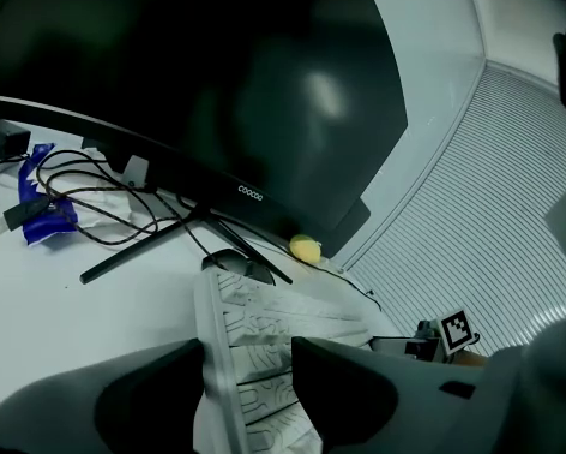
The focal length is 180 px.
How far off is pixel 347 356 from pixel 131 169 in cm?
36.5

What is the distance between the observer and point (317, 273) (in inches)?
21.00

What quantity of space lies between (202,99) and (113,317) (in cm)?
20.2

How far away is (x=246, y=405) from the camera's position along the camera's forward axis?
64mm

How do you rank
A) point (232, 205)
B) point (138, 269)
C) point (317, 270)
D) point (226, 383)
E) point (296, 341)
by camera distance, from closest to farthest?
point (226, 383), point (296, 341), point (138, 269), point (232, 205), point (317, 270)

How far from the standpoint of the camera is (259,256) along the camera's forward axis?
326 millimetres

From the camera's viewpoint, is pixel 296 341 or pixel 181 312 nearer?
pixel 296 341

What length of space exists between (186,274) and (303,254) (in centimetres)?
34.1

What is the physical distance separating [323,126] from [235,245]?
0.238 metres

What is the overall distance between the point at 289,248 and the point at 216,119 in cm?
40.5

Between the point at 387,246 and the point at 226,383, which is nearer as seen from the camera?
the point at 226,383

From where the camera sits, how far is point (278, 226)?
19.34 inches

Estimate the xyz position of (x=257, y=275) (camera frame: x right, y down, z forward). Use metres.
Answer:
(-0.034, 0.066, 0.236)

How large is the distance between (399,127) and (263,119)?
389 mm

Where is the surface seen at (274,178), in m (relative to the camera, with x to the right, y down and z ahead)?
(-0.011, -0.066, 0.244)

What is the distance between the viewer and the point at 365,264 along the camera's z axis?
0.875 metres

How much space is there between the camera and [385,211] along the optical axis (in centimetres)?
82.3

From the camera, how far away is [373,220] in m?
0.817

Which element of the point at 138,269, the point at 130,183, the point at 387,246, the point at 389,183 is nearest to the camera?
the point at 138,269

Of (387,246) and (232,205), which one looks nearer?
(232,205)

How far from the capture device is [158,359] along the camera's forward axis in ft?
0.154

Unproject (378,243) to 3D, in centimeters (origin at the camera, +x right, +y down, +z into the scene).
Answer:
(47.3, 7.1, 86.9)

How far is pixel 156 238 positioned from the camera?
0.600 ft
